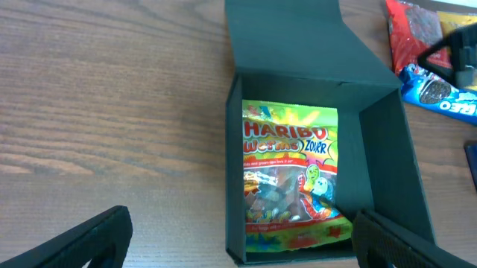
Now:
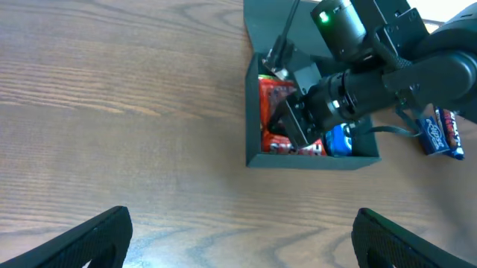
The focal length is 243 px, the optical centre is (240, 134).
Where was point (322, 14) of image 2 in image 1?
moved
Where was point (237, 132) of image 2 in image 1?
[213, 194]
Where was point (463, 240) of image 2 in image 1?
out of view
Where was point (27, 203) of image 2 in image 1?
out of view
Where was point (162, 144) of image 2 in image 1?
hidden
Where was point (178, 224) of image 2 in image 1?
out of view
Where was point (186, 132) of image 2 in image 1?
[134, 199]
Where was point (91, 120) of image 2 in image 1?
out of view
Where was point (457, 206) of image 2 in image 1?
out of view
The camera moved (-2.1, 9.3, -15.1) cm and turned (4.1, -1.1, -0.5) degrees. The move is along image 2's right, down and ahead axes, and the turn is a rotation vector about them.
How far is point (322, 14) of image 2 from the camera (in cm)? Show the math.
Same point in image 1: it moved, so can't triangulate
Depth ≈ 22.2 cm
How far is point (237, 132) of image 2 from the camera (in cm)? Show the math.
Same point in image 1: (213, 194)
Lens distortion: small
Corrected for the turn = (213, 194) rotated by (-4.1, 1.1, 0.5) degrees = (217, 212)
Shift in y = 212 - 132 = 80 px
Pixels from centre = 212 - 134 = 78 px
Depth = (focal length × move down - pixels from centre × move ahead) / shift = (243 × 9.3 - 78 × (-15.1)) / 80 = (2259.9 - (-1177.8)) / 80 = 3437.7 / 80 = 43.0 cm
